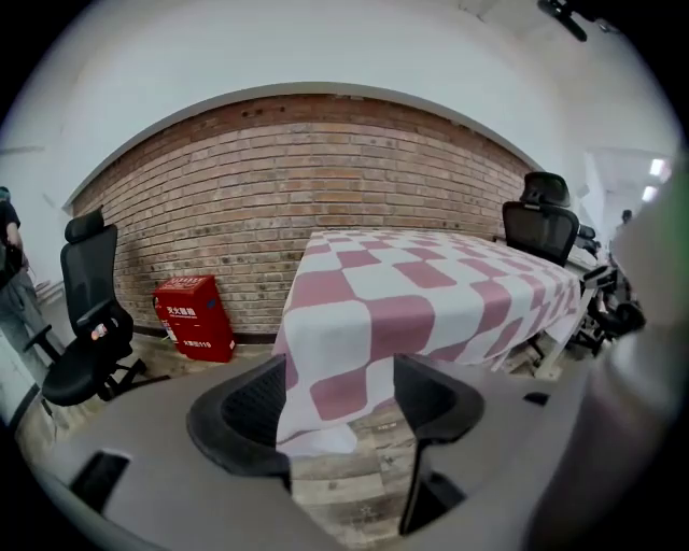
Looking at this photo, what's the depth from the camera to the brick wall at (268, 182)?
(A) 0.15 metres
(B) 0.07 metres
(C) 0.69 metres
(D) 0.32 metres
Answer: (C) 0.69 metres
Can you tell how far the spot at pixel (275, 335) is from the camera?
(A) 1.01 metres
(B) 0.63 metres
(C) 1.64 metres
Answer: (A) 1.01 metres
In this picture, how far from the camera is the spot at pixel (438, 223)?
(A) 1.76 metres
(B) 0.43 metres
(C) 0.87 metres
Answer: (C) 0.87 metres
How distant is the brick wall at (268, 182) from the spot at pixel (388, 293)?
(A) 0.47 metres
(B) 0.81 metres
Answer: (B) 0.81 metres
